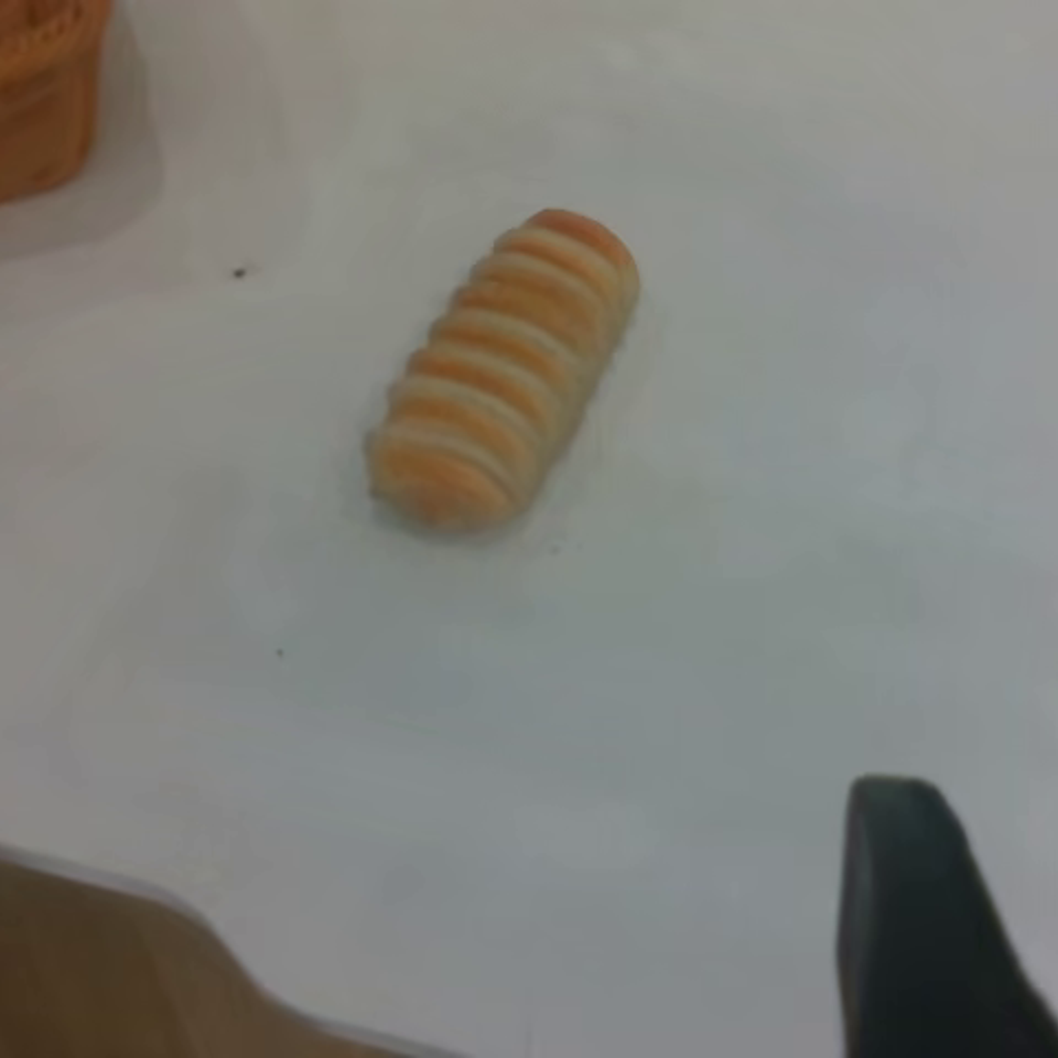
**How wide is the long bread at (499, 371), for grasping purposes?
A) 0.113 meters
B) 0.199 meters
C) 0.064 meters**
C) 0.064 meters

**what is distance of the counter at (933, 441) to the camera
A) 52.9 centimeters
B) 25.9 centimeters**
A) 52.9 centimeters

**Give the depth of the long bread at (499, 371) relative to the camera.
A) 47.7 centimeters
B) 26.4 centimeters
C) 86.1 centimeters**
A) 47.7 centimeters

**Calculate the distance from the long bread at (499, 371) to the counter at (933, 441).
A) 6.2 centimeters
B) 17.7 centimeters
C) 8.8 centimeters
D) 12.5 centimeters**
B) 17.7 centimeters

